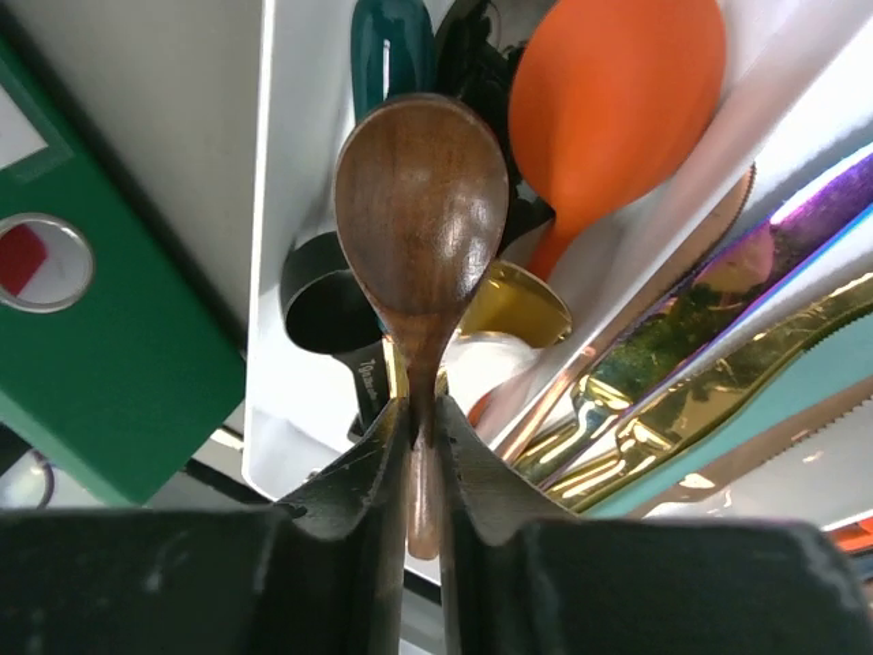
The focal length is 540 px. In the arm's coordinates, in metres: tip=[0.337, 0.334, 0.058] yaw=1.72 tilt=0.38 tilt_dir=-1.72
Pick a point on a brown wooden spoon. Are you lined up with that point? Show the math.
Brown wooden spoon: pixel (420, 220)
Spot straight below the gripper: (461, 327)
Offset right in the image ~ 0.003 m
Offset up in the image ~ 0.066 m
Image right, in the arm's axes = (cos(yaw), sin(yaw)) = (cos(1.72), sin(1.72)) = (-0.149, 0.989)
Image up, in the arm's axes = (-sin(yaw), cos(yaw)) = (-0.989, -0.149)
Move = offset right * image right + offset up * image up = 0.003 * (-0.149, 0.989) + 0.066 * (-0.989, -0.149) = (-0.066, -0.007) m
New position = tip + move = (0.337, 0.334) + (-0.066, -0.007) = (0.271, 0.327) m
Length of the move = sqrt((-0.066)**2 + (-0.007)**2) = 0.066 m
Lined up (within 0.02 m)? 0.066 >= 0.02, so no
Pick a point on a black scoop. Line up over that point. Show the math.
Black scoop: pixel (329, 307)
Spot straight below the gripper: (461, 327)
Offset right in the image ~ -0.032 m
Offset up in the image ~ 0.019 m
Image right, in the arm's axes = (cos(yaw), sin(yaw)) = (cos(1.72), sin(1.72)) = (-0.149, 0.989)
Image up, in the arm's axes = (-sin(yaw), cos(yaw)) = (-0.989, -0.149)
Move = offset right * image right + offset up * image up = -0.032 * (-0.149, 0.989) + 0.019 * (-0.989, -0.149) = (-0.014, -0.034) m
New position = tip + move = (0.337, 0.334) + (-0.014, -0.034) = (0.323, 0.300) m
Length of the move = sqrt((-0.014)**2 + (-0.034)**2) = 0.037 m
Lined up to begin with (within 0.02 m)? 0.037 >= 0.02, so no
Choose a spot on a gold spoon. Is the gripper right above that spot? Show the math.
Gold spoon: pixel (525, 307)
Spot straight below the gripper: (461, 327)
Offset right in the image ~ 0.022 m
Offset up in the image ~ 0.041 m
Image right, in the arm's axes = (cos(yaw), sin(yaw)) = (cos(1.72), sin(1.72)) = (-0.149, 0.989)
Image up, in the arm's axes = (-sin(yaw), cos(yaw)) = (-0.989, -0.149)
Move = offset right * image right + offset up * image up = 0.022 * (-0.149, 0.989) + 0.041 * (-0.989, -0.149) = (-0.044, 0.016) m
New position = tip + move = (0.337, 0.334) + (-0.044, 0.016) = (0.293, 0.350) m
Length of the move = sqrt((-0.044)**2 + 0.016**2) = 0.047 m
Lined up (within 0.02 m)? 0.047 >= 0.02, so no
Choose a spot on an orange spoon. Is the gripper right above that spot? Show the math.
Orange spoon: pixel (614, 96)
Spot straight below the gripper: (461, 327)
Offset right in the image ~ 0.031 m
Offset up in the image ~ 0.084 m
Image right, in the arm's axes = (cos(yaw), sin(yaw)) = (cos(1.72), sin(1.72)) = (-0.149, 0.989)
Image up, in the arm's axes = (-sin(yaw), cos(yaw)) = (-0.989, -0.149)
Move = offset right * image right + offset up * image up = 0.031 * (-0.149, 0.989) + 0.084 * (-0.989, -0.149) = (-0.088, 0.018) m
New position = tip + move = (0.337, 0.334) + (-0.088, 0.018) = (0.249, 0.352) m
Length of the move = sqrt((-0.088)**2 + 0.018**2) = 0.090 m
Lined up (within 0.02 m)? 0.090 >= 0.02, so no
